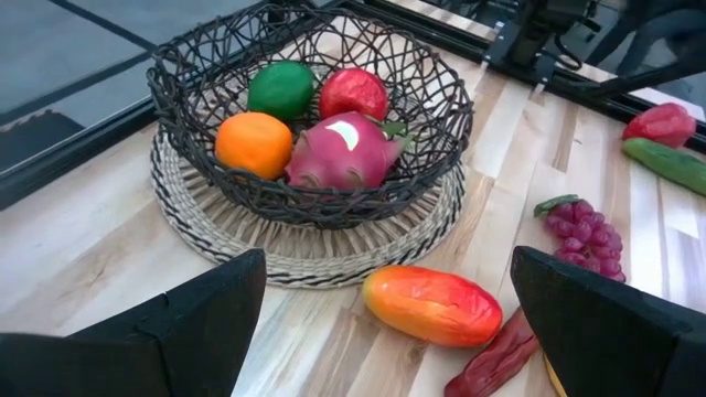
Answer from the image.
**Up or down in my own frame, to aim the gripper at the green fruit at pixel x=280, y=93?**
up

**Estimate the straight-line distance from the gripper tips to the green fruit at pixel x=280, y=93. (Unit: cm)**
around 35.7 cm

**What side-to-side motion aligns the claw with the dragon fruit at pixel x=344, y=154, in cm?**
left 2.1 cm

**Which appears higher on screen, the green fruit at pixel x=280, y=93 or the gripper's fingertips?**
the green fruit at pixel x=280, y=93

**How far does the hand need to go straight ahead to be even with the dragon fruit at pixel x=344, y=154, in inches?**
around 8.3 in

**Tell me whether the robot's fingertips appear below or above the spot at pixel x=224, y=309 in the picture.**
above

